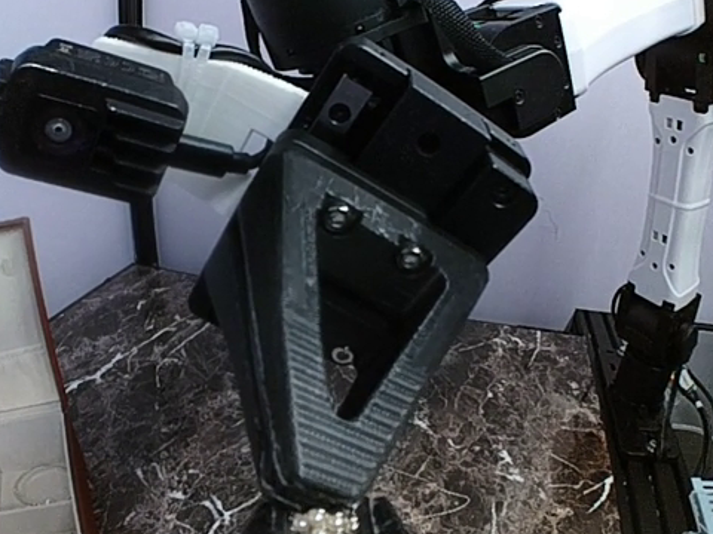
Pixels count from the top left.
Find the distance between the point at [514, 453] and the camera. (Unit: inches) 17.9 inches
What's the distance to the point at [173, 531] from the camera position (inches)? 13.8 inches
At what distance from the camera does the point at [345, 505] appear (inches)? 3.3 inches
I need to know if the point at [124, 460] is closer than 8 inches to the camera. No
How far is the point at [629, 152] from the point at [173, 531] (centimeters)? 69.0 centimeters
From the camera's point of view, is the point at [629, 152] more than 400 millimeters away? Yes
